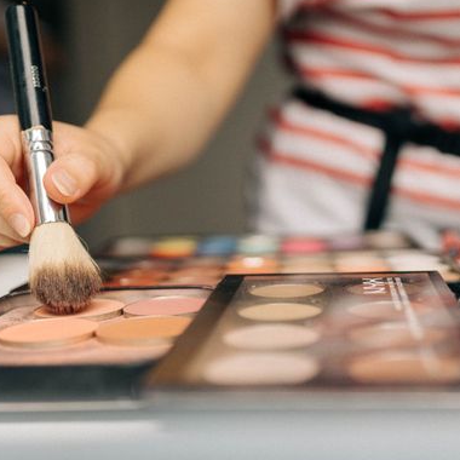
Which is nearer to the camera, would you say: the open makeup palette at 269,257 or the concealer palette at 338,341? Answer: the concealer palette
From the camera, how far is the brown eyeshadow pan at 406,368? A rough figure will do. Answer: 397 mm
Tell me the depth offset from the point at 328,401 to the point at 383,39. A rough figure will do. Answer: 411 mm
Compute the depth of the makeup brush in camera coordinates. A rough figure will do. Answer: 502 mm
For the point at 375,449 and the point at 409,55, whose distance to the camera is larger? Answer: the point at 409,55
